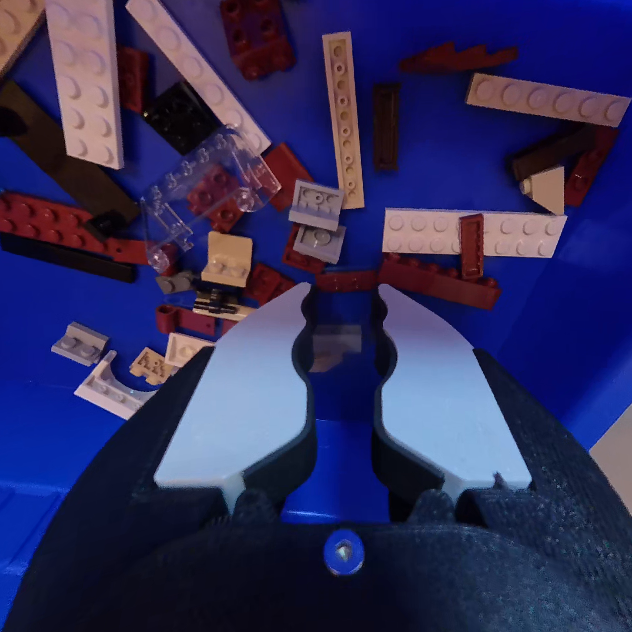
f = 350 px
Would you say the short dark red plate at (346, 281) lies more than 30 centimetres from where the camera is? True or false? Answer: False
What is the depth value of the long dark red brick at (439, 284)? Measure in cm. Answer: Approximately 13.1 centimetres
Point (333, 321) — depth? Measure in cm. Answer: Approximately 15.4 centimetres
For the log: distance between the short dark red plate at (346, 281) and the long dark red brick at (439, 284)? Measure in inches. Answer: Approximately 1.4 inches
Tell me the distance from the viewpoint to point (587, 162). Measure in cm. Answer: Approximately 10.5 centimetres
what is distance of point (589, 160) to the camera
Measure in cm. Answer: Approximately 10.5 centimetres
